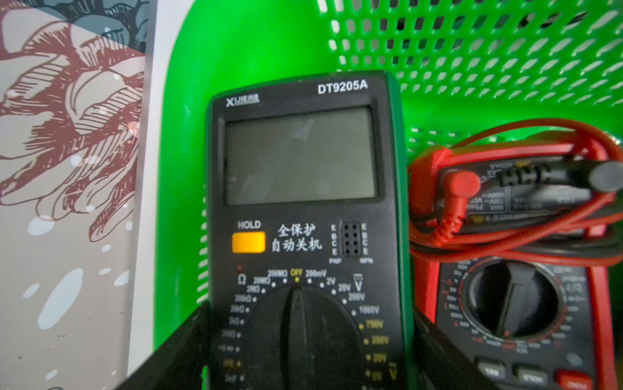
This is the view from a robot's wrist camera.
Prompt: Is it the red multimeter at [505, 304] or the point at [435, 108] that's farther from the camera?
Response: the point at [435, 108]

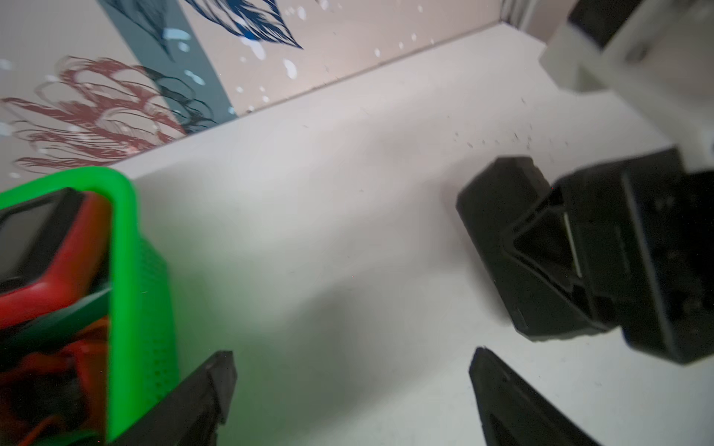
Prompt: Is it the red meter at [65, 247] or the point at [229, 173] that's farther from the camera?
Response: the point at [229, 173]

